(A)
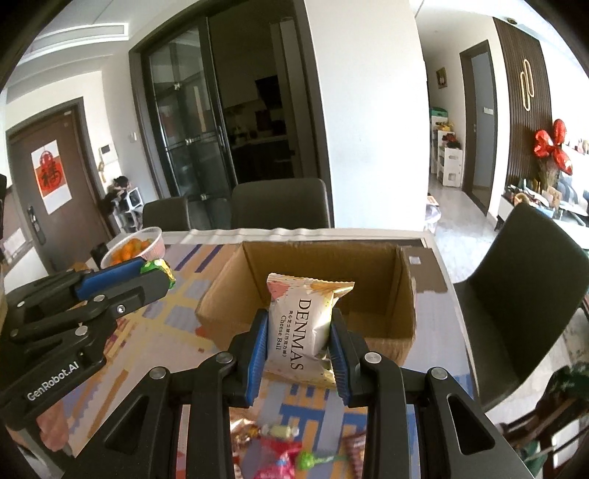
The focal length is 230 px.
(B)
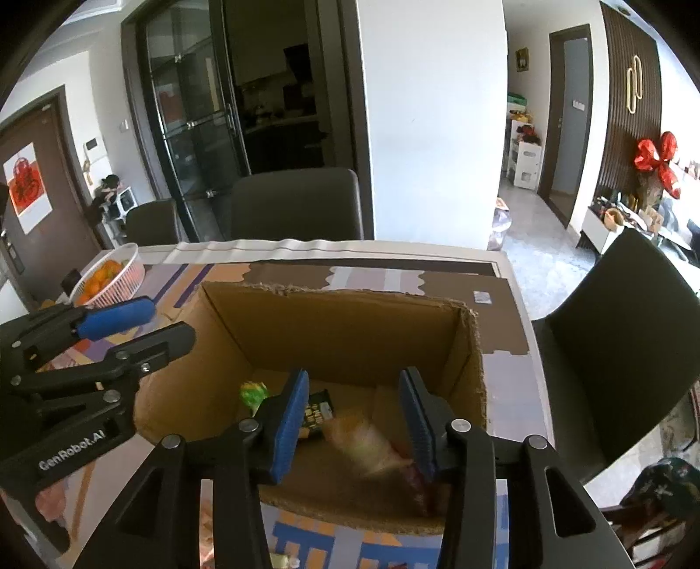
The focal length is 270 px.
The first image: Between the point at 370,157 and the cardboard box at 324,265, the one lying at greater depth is the point at 370,157.
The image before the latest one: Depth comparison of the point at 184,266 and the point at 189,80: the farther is the point at 189,80.
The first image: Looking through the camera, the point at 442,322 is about 0.323 metres away.
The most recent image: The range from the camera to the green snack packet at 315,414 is 0.257 metres.
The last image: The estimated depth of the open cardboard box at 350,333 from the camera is 0.221 metres.
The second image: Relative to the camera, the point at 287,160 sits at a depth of 3.033 metres.
